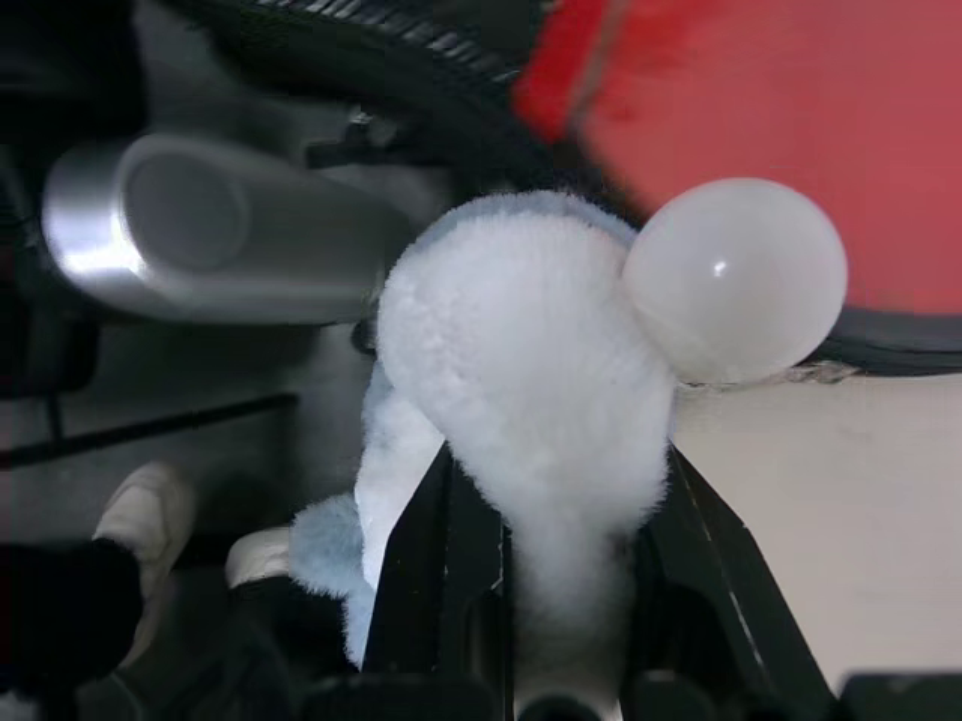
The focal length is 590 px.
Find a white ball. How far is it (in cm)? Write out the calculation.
Pixel: (732, 280)
Endpoints: (642, 327), (835, 230)
Apparent span = sqrt((835 - 642)^2 + (327 - 230)^2) = 216 px
Real span ≈ 2.3 cm
Distance from the camera = focal length * real span / apparent span = 590 * 2.3 / 216 = 6.3 cm
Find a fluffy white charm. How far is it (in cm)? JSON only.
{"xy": [526, 376], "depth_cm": 6.5}
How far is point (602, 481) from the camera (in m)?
0.065
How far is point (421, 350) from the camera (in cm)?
7.0
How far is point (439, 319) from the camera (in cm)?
6.9
